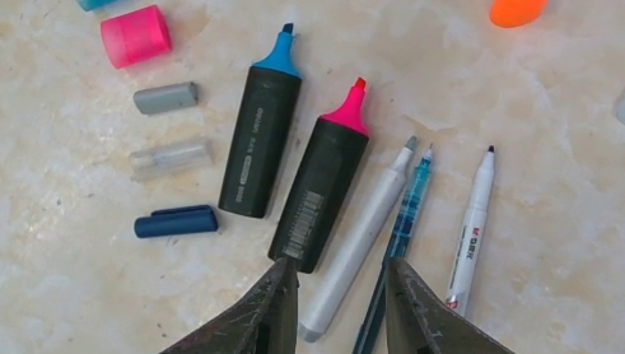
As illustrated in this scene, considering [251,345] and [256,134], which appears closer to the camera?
[251,345]

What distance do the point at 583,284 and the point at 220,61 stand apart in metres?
0.216

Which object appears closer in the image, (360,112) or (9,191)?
(360,112)

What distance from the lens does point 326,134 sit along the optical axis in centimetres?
26.8

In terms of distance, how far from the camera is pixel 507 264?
0.260 meters

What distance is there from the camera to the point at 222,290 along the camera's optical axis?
0.282 meters

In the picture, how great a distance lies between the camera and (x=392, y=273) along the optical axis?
5.17 inches

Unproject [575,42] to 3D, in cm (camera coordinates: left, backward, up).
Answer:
(-13.3, -26.9, 6.8)

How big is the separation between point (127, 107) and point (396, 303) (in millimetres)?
230

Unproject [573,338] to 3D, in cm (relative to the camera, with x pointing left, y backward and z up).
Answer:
(-12.5, -25.0, -7.7)

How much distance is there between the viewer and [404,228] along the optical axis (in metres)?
0.263

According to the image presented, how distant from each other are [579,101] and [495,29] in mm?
55

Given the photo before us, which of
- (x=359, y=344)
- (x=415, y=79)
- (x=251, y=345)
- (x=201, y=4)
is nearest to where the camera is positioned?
(x=251, y=345)

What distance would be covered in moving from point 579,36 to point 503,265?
4.80 inches

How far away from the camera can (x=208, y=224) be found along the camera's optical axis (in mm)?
279

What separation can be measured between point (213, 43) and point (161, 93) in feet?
0.127

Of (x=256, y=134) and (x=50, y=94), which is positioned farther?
(x=50, y=94)

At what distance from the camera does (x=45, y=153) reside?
0.309 metres

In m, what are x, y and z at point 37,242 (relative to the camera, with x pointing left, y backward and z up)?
(0.145, -0.303, -0.035)

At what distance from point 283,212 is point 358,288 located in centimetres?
5.3

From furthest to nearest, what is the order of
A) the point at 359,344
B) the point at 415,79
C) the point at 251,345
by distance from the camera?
1. the point at 415,79
2. the point at 359,344
3. the point at 251,345

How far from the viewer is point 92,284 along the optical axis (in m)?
0.294

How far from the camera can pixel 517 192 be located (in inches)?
10.39
